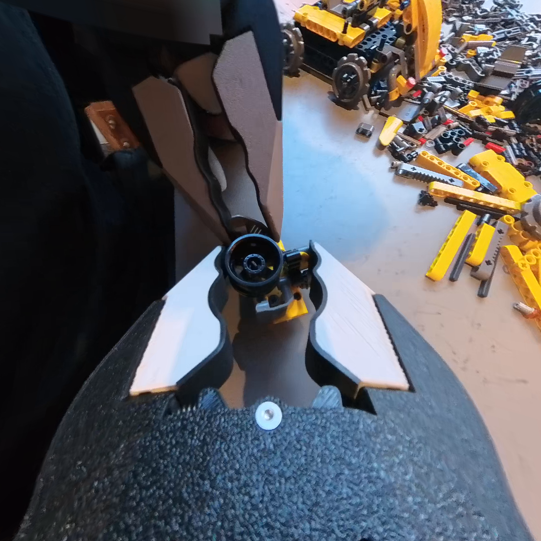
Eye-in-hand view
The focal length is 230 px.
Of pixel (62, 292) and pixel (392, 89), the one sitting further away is pixel (392, 89).
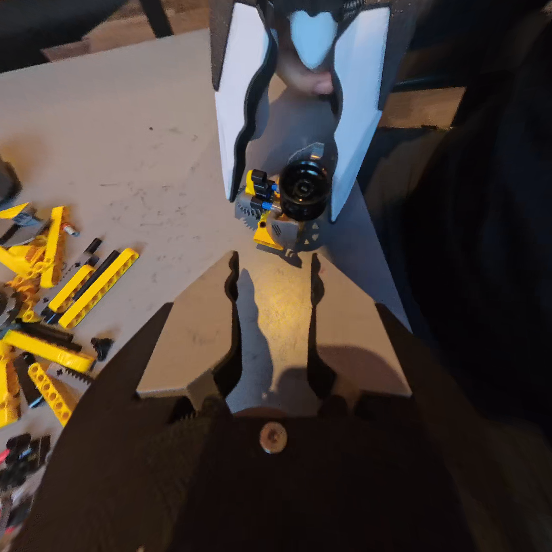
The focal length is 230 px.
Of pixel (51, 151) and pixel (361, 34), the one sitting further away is pixel (51, 151).
